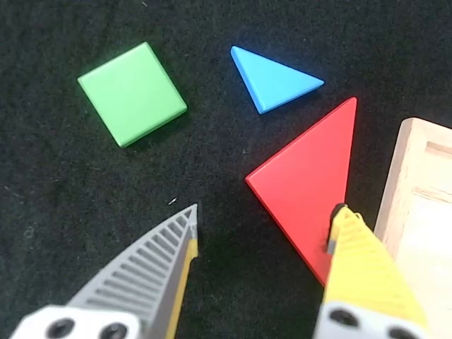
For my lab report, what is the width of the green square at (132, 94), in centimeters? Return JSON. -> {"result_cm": 3.5}
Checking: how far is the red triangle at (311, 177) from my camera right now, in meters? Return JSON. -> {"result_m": 0.150}
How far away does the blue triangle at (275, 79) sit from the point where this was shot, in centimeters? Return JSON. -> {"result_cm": 15.2}
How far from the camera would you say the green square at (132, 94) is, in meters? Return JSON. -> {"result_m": 0.143}
